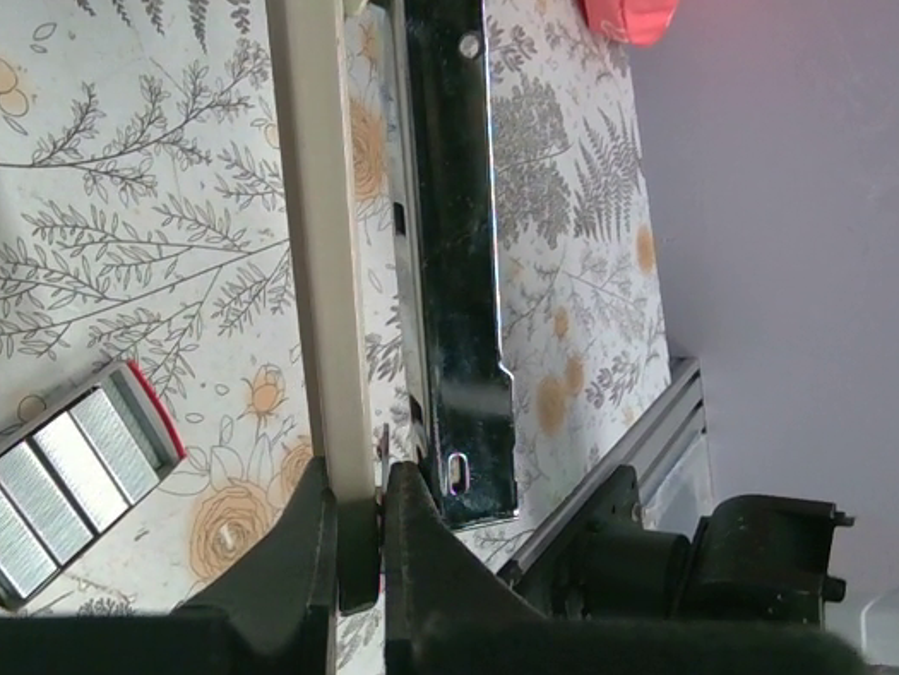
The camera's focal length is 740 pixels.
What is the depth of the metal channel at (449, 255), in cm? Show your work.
Actual size ~ 1.6 cm
Opposite edges: (398, 259), (495, 252)
Size in pixels = sqrt((495 - 398)**2 + (259 - 252)**2) = 97 px
Depth = focal length * actual size / size in pixels = 740 * 1.6 / 97 = 12.2 cm
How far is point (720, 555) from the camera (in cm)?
39.9
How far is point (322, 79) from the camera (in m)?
0.101
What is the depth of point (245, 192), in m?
0.273
